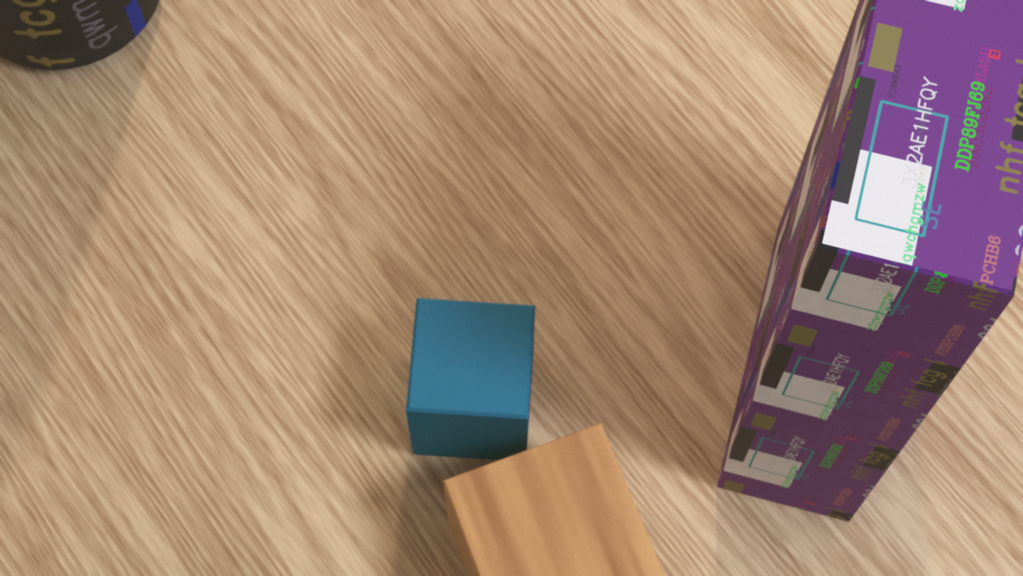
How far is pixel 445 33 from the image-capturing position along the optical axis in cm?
57.3

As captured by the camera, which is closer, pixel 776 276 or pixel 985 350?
pixel 776 276

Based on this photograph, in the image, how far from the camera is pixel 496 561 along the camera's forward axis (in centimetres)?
46.0

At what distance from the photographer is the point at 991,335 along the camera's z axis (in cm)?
53.4

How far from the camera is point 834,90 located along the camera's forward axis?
0.427 metres

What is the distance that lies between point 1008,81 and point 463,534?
189 mm

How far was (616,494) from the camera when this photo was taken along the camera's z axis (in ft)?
1.533

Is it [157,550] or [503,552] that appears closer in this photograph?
[503,552]

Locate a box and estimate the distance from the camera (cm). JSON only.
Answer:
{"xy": [885, 251], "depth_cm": 34.8}

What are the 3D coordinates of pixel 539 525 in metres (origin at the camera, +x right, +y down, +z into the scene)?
(0.008, 0.064, 0.464)

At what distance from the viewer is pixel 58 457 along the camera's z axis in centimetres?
51.9

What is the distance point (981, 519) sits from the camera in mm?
512

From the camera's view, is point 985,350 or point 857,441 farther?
point 985,350

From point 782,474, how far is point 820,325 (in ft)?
0.367

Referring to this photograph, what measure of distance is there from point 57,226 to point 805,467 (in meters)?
0.245

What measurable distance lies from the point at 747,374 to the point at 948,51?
156mm

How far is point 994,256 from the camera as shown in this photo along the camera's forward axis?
0.347 metres

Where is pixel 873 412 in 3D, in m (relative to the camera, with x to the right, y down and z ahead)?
(0.089, 0.030, 0.424)
